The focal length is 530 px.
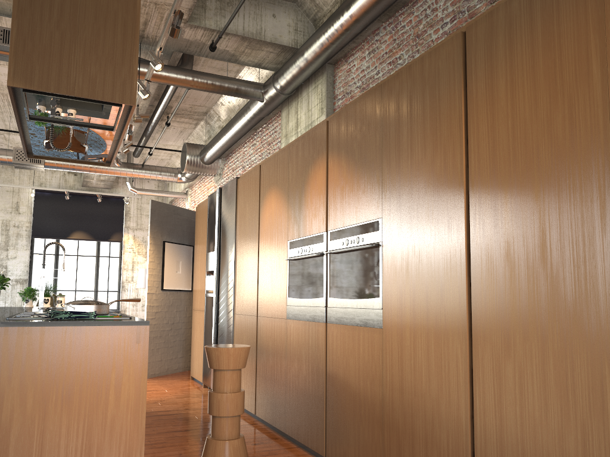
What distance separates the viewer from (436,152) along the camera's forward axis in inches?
130

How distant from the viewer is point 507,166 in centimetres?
275

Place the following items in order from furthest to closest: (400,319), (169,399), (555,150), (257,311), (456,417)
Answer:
(169,399)
(257,311)
(400,319)
(456,417)
(555,150)

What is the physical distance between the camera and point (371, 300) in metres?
3.89

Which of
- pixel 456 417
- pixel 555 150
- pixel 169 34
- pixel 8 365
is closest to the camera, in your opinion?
pixel 555 150

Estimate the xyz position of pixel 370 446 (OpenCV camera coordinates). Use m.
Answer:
(0.47, 1.45, 3.80)

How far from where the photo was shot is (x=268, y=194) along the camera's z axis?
599 cm

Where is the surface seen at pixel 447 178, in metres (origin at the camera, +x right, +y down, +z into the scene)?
(0.86, -0.41, 3.19)

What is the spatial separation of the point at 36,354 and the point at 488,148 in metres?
2.63

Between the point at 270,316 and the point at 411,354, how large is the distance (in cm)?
255

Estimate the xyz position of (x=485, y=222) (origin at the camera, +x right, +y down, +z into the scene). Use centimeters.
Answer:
(98, -13, 288)

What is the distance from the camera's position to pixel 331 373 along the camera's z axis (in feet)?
14.4

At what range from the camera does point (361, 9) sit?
518cm

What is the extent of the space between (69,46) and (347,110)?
2.20 m

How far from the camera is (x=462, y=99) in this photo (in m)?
3.10

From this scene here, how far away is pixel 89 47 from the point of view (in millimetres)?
3011

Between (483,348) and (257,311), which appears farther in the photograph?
(257,311)

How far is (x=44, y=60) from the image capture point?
2907 mm

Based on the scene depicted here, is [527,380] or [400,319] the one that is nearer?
[527,380]

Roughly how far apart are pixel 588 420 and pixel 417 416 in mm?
1219

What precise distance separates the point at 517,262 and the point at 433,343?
809 mm

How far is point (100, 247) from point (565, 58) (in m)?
15.4

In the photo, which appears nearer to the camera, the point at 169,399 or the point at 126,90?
the point at 126,90
